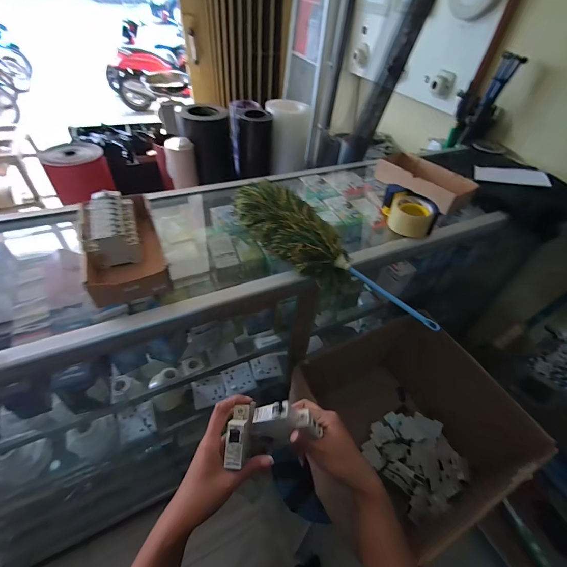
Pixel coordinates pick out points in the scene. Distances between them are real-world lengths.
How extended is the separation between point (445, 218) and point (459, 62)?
2.633ft

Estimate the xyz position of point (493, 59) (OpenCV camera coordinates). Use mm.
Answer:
(805, -858, 1140)

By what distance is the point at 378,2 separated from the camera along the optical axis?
1.494 metres

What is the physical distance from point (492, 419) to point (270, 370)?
633mm

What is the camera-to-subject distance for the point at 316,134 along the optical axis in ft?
6.648

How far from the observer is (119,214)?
1.795ft

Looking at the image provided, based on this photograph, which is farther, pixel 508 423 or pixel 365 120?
pixel 365 120

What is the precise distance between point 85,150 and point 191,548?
1.852 metres

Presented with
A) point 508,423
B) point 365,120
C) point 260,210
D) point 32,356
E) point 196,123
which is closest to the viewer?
point 32,356

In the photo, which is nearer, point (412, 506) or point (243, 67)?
point (412, 506)

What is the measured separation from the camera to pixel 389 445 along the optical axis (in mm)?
894

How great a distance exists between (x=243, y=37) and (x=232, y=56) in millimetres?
148

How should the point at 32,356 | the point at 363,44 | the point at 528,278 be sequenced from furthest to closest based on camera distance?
the point at 363,44 > the point at 528,278 > the point at 32,356

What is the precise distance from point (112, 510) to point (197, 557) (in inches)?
18.57

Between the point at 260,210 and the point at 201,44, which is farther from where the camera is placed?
the point at 201,44

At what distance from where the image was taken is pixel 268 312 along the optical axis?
2.323 feet

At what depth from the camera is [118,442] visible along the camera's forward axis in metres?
0.752

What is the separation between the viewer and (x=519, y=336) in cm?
116.4

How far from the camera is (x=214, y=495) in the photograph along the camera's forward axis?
0.986 ft

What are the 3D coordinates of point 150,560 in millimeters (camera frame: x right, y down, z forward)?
(-126, 263, 278)

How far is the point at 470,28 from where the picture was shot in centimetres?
113.0

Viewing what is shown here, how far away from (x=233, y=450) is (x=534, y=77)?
1511 millimetres

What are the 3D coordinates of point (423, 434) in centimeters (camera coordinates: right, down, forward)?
(44.5, 48.1, 92.4)
